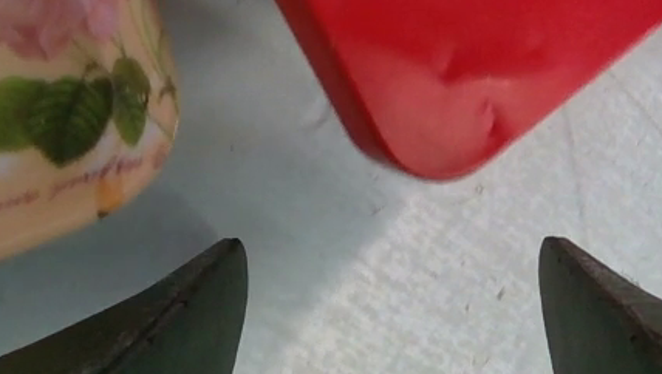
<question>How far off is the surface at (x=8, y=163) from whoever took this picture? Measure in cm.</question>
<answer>About 13.5 cm</answer>
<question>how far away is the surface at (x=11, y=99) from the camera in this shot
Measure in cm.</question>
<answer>About 13.4 cm</answer>
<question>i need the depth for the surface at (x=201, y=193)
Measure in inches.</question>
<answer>About 6.0 in</answer>
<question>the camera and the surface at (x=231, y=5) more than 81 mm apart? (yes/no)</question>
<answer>Yes</answer>
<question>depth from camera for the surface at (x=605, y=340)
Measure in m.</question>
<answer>About 0.100 m</answer>
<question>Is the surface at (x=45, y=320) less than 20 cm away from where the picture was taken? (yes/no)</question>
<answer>Yes</answer>
